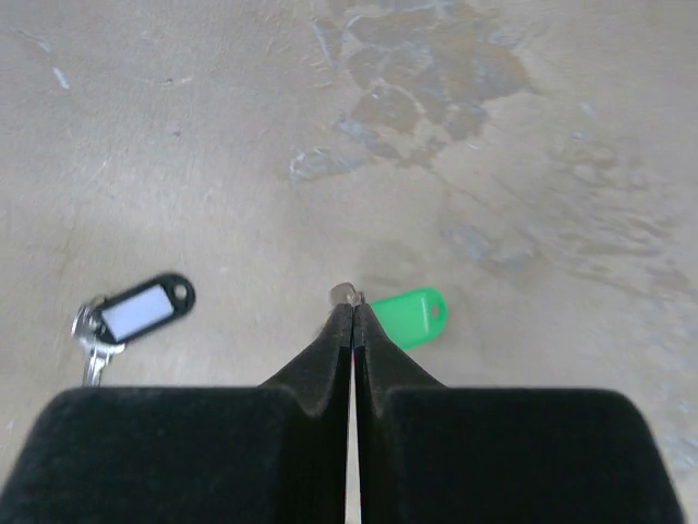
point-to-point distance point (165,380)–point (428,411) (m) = 0.199
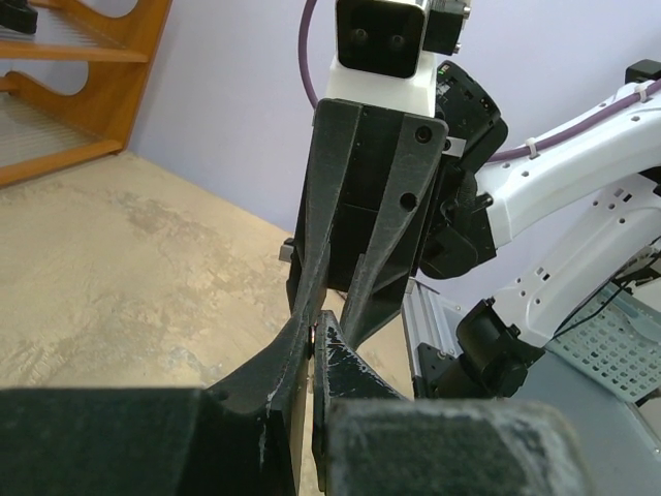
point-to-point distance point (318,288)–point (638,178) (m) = 0.359
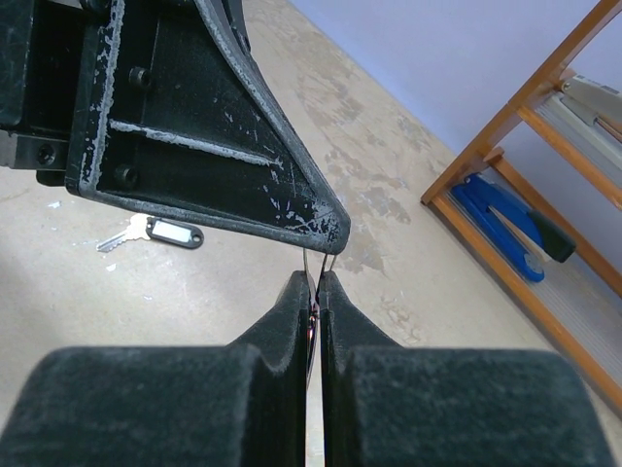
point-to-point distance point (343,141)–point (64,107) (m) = 0.398
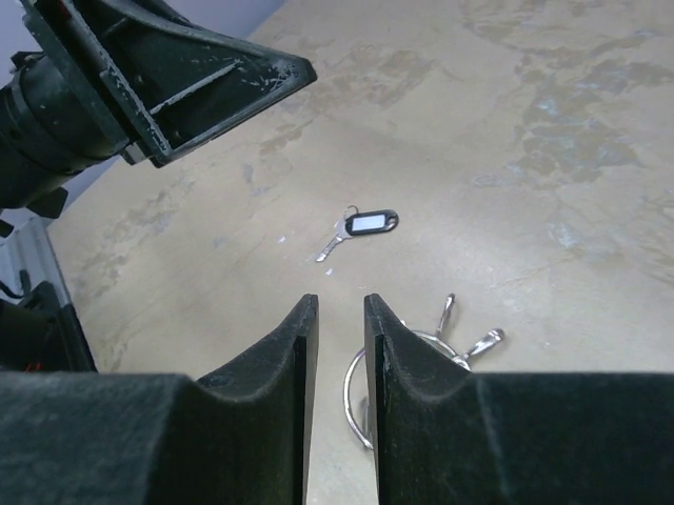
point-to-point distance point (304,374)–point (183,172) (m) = 0.513
